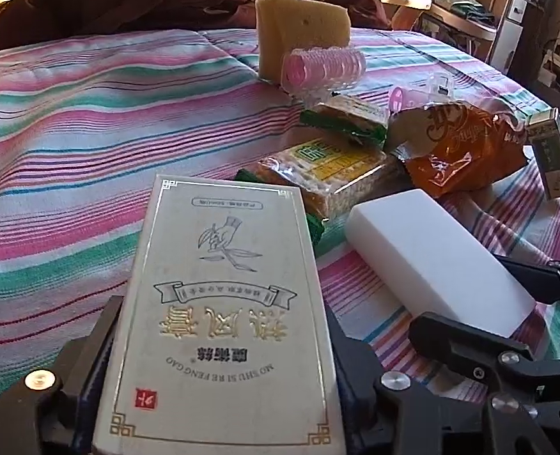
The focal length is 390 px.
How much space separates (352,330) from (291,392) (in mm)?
81

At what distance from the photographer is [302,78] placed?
0.27 metres

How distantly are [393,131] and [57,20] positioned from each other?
1.289ft

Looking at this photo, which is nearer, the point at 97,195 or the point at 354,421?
the point at 354,421

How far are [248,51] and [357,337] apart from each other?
1.119 feet

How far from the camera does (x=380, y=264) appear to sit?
0.18 metres

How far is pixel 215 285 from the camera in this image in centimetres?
10.0

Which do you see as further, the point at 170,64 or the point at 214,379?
the point at 170,64

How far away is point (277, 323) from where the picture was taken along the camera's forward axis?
9.5cm

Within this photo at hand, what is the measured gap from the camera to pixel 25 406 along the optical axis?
0.06m

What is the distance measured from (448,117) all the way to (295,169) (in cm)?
12.6

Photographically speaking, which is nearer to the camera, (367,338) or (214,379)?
(214,379)

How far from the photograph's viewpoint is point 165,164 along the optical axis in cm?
22.0

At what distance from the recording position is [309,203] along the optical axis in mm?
198

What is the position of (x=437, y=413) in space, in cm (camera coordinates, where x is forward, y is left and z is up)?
(7.1, -3.4, -3.9)

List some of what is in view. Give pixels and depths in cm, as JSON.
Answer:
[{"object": "block", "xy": [436, 264], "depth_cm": 17.0}, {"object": "bench", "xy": [1, 200], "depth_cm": 15.6}, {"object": "cream tea box", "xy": [222, 328], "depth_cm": 9.1}]

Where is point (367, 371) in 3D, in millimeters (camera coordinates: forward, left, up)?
(88, -22, -34)

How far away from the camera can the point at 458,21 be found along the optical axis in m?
1.49
